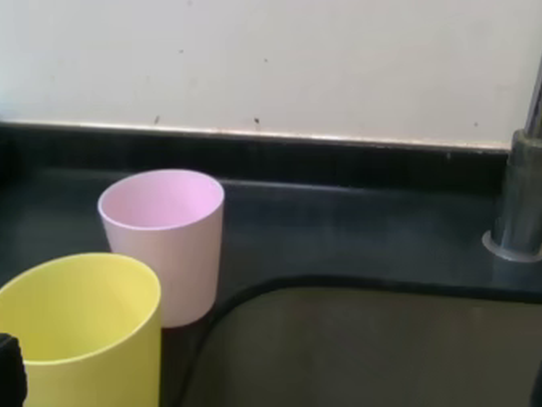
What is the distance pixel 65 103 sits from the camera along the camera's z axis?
51.8 centimetres

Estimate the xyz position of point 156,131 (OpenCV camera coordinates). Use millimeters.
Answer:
(-109, -70, 507)

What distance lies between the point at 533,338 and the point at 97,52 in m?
0.43

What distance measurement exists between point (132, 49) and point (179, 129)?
0.276ft

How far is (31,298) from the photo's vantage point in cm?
25.1

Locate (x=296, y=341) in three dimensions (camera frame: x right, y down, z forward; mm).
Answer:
(17, 89, 343)

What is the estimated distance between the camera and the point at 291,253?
40.9cm

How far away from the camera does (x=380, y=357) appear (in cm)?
33.5

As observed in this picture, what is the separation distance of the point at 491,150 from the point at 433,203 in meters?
0.07

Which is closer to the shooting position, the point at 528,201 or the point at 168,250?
the point at 168,250

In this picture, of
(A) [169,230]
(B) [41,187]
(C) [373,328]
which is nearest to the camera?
(A) [169,230]

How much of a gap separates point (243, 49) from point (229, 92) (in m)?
0.04

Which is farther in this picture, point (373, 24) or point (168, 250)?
point (373, 24)

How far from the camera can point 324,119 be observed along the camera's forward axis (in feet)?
1.58

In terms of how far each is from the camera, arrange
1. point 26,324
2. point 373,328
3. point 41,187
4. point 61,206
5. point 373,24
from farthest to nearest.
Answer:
point 41,187
point 61,206
point 373,24
point 373,328
point 26,324

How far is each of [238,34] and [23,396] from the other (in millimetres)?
402

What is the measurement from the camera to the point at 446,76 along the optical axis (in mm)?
445

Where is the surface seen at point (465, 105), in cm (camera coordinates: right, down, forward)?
(17.0, -8.6, 45.4)

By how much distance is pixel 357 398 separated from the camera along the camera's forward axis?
308 millimetres

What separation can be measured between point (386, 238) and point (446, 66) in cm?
15.6

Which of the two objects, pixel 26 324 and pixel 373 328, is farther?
pixel 373 328

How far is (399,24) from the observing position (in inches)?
16.94

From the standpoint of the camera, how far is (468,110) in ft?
1.49
